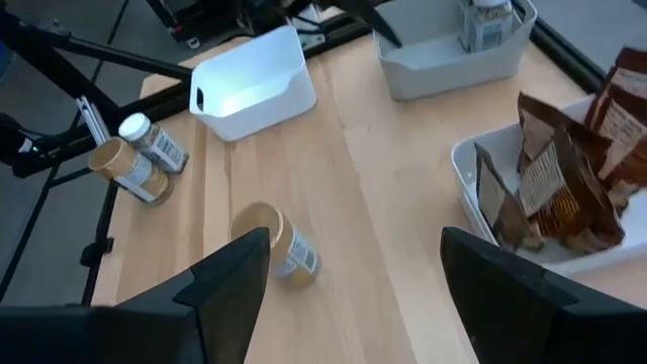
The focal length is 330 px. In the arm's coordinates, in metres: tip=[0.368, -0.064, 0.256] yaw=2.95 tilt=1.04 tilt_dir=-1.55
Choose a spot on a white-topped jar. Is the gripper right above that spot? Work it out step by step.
White-topped jar: at (483, 18)
Spot straight below the gripper: (429, 360)
Offset right in the picture ≈ 0.141 m
Offset up in the picture ≈ 0.359 m
Picture right, in the arm's axes = (cos(yaw), sin(yaw)) = (cos(2.95), sin(2.95)) = (-0.982, 0.190)
Picture up, in the arm's axes = (-sin(yaw), cos(yaw)) = (-0.190, -0.982)
Move = offset right * picture right + offset up * picture up = 0.141 * (-0.982, 0.190) + 0.359 * (-0.190, -0.982) = (-0.207, -0.326) m
Goal = tip + move = (0.368, -0.064) + (-0.207, -0.326) = (0.161, -0.390) m
Length of the move = sqrt((-0.207)^2 + (-0.326)^2) = 0.386 m
Lined up (within 0.02 m)? 0.386 >= 0.02, so no
